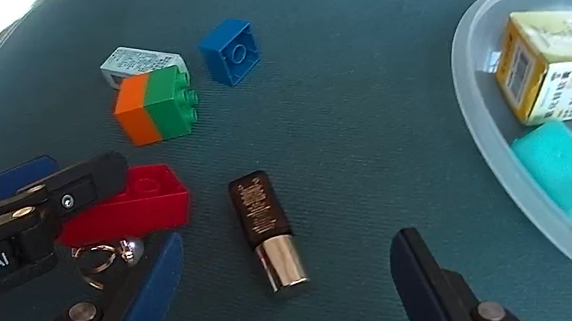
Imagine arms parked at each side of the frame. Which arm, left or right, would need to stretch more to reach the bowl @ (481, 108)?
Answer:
Left
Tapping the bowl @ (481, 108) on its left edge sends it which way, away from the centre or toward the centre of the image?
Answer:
Away from the centre
